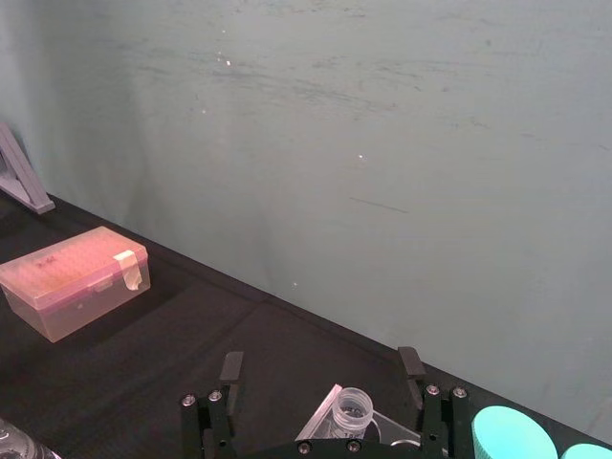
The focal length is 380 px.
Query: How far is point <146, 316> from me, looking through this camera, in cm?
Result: Roughly 39.4 cm.
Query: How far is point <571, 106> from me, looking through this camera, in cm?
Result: Roughly 49.5 cm.
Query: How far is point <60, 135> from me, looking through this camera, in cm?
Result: Roughly 124.1 cm.
